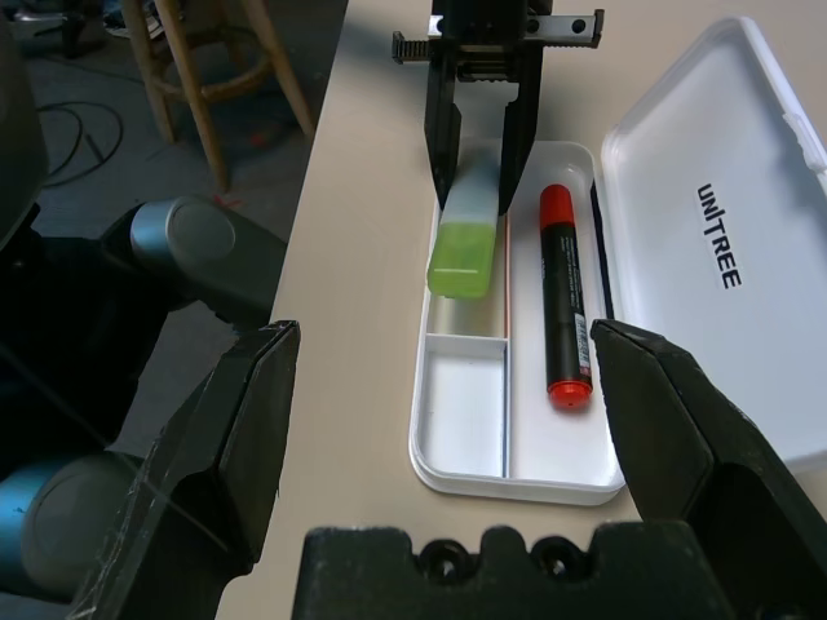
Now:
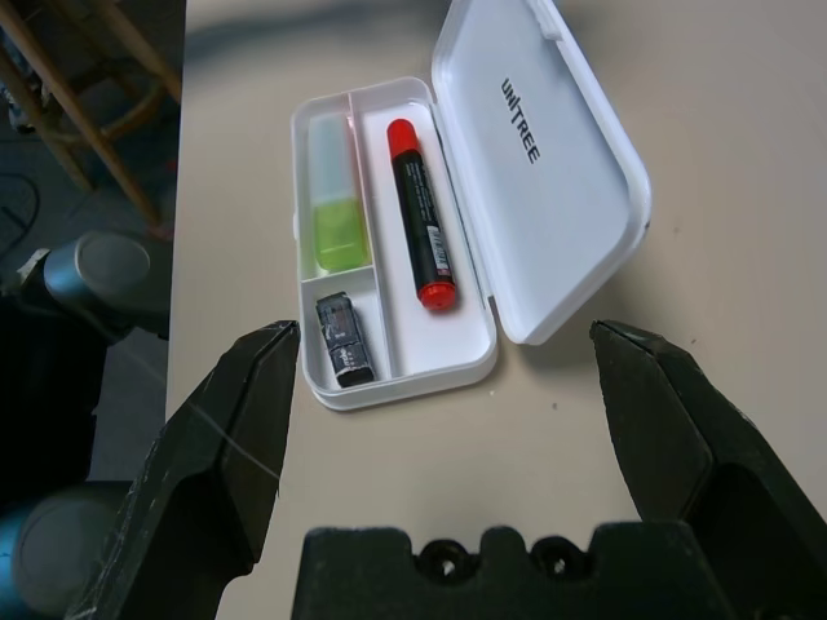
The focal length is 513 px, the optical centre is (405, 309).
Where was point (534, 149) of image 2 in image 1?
[733, 273]
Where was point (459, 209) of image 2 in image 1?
[608, 303]
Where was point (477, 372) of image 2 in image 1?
[597, 497]
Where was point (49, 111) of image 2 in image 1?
[159, 59]
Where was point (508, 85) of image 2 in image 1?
[708, 192]
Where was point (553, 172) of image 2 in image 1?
[762, 311]
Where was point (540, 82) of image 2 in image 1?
[765, 205]
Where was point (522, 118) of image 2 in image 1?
[723, 234]
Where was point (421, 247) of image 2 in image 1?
[563, 336]
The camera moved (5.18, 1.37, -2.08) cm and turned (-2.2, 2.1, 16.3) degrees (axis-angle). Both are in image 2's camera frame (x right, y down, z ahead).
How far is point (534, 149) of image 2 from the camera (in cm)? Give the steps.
Match in image 1: (733, 273)
Lens distortion: small
Without the rotation = (733, 273) rotated by (2.2, -2.1, -16.3) degrees = (684, 168)
Shift in x = 684 - 534 = 150 px
Pixels from centre = 684 - 405 = 279 px
Depth = (focal length · move right - pixels from centre · move ahead) / shift = (513 · 5.18 - 279 · (-2.08)) / 150 = (2657.34 - (-580.32)) / 150 = 3237.66 / 150 = 21.6 cm
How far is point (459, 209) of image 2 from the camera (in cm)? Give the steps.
Match in image 1: (608, 303)
Lens distortion: small
Without the rotation = (608, 303) rotated by (2.2, -2.1, -16.3) degrees = (575, 230)
Shift in x = 575 - 459 = 116 px
Pixels from centre = 575 - 405 = 170 px
Depth = (focal length · move right - pixels from centre · move ahead) / shift = (513 · 5.18 - 170 · (-2.08)) / 116 = (2657.34 - (-353.6)) / 116 = 3010.94 / 116 = 26.0 cm
